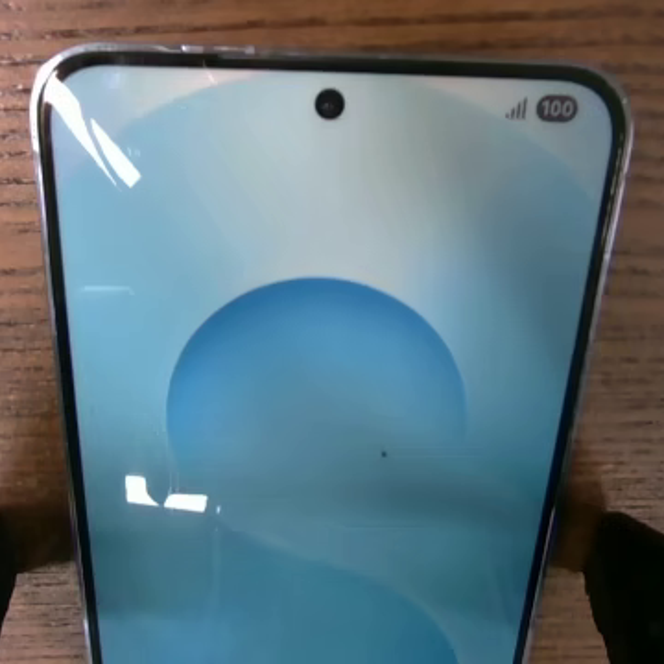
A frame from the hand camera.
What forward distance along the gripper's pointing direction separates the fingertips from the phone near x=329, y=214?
0.8 centimetres
